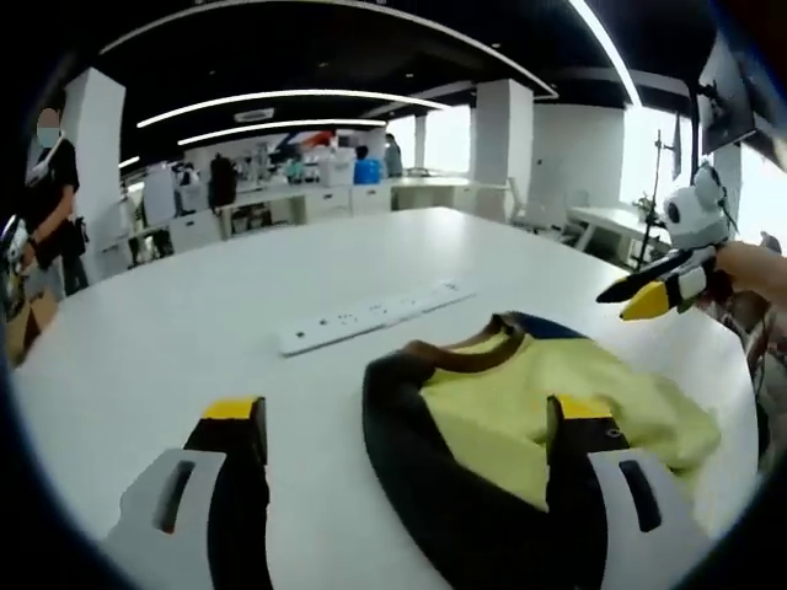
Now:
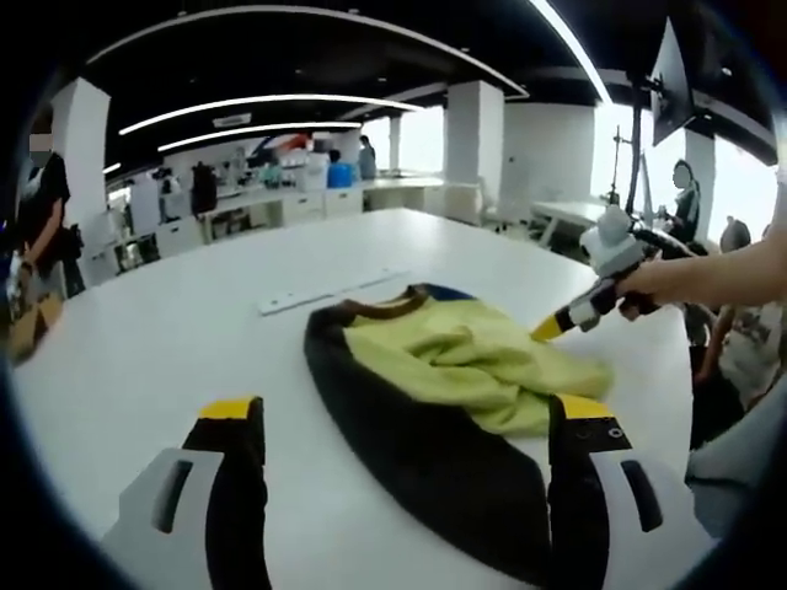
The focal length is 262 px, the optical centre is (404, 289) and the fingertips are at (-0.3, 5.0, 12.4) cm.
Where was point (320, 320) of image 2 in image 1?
[382, 378]
